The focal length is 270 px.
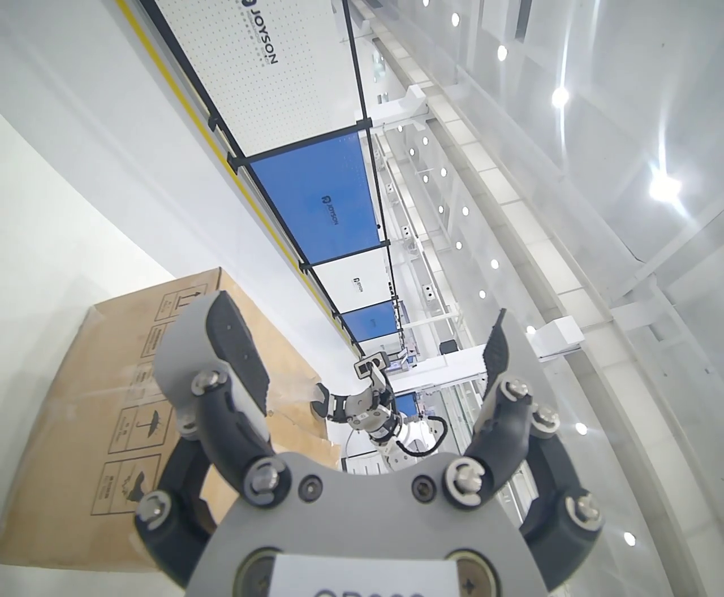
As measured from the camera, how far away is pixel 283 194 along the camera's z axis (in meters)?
2.446

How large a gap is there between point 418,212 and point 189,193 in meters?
5.877

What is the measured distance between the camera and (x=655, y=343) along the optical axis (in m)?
3.384

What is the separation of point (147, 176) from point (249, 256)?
874 mm

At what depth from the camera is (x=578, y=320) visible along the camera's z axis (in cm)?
401.7

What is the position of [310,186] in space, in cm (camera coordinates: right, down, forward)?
(-50.8, -103.1, 245.1)

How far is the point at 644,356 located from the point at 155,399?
502.8 centimetres

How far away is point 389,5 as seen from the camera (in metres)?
5.746

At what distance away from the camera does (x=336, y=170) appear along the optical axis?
2.378 meters

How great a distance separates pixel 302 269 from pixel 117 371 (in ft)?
9.899

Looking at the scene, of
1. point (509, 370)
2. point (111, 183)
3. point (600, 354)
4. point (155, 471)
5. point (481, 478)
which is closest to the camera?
point (481, 478)

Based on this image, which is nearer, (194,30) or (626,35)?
(194,30)

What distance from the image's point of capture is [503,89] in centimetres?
444.3

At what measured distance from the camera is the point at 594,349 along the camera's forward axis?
3.818 m

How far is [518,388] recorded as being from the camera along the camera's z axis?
7.6 cm

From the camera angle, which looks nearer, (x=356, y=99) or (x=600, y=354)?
(x=356, y=99)

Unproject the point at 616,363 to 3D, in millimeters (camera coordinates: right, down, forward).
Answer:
(3584, 929, 3669)

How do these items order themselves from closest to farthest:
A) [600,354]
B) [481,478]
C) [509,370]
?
1. [481,478]
2. [509,370]
3. [600,354]

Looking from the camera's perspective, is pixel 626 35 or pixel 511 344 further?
pixel 626 35

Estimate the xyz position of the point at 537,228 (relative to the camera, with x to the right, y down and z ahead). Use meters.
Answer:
(3.039, -1.256, 4.716)

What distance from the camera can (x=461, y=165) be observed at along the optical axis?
5.817m

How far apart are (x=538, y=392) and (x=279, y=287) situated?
2556 millimetres

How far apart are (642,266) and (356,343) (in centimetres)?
435.6
